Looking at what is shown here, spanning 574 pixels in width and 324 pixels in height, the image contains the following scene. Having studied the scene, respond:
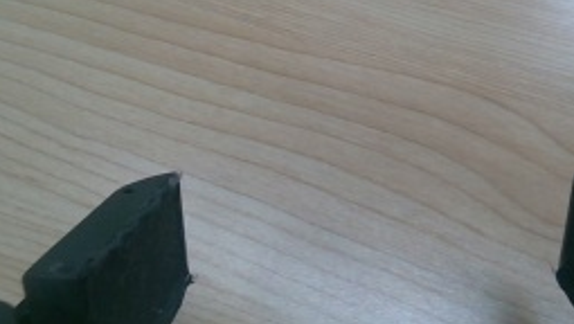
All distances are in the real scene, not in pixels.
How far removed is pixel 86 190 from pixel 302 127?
2.55 inches

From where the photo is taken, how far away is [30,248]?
0.445 feet

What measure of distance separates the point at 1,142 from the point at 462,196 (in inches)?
5.51

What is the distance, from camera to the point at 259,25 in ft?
0.583

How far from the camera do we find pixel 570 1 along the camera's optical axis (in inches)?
6.60

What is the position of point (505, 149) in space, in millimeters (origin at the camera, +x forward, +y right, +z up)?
(135, 63, 4)

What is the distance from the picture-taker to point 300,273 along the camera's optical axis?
122mm

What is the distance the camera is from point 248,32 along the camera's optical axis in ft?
0.578

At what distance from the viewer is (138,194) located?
0.283ft

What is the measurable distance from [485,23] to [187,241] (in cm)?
12.2

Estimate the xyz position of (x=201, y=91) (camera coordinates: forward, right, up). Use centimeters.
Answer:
(16.2, -2.7, 2.3)

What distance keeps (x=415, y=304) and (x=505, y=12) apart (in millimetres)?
113

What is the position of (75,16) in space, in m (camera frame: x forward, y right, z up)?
(0.193, -0.079, 0.055)

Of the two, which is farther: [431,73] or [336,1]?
[336,1]

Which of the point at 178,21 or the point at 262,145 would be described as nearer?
the point at 262,145

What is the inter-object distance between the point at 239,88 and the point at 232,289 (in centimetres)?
6.7

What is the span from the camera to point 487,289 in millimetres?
113

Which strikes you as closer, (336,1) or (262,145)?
(262,145)

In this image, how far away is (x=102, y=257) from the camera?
6.7 centimetres

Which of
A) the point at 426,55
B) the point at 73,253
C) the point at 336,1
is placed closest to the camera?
the point at 73,253

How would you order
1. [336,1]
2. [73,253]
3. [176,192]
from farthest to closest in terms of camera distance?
[336,1]
[176,192]
[73,253]

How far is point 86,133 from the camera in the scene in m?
0.157
